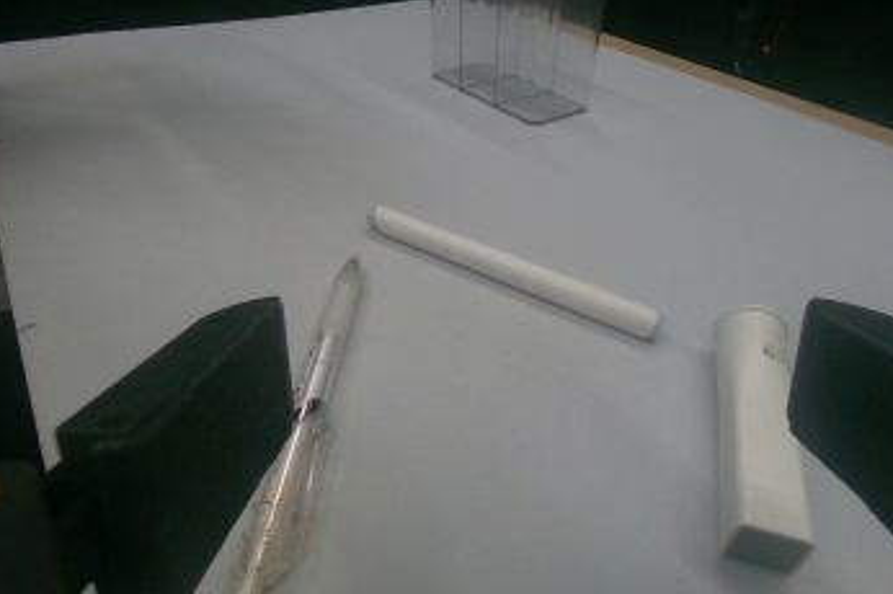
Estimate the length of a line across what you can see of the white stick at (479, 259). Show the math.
True size ≈ 14.0 cm
Opposite edges: (370, 217), (657, 327)
Apparent size = √((657 - 370)² + (327 - 217)²) = 307 px
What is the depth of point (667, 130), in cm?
40.0
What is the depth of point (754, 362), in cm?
18.7
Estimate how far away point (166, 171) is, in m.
0.313
